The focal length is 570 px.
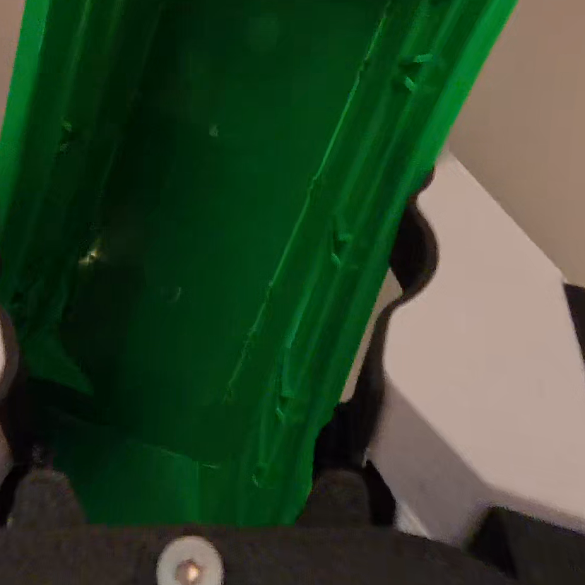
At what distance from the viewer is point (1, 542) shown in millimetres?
53

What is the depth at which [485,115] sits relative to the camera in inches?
14.35

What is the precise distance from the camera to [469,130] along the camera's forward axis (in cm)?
36.6

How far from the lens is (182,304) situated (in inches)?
8.38

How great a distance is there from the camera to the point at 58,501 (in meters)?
0.060

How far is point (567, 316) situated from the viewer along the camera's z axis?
90mm

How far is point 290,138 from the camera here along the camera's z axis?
0.194m

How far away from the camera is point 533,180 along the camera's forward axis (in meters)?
0.377
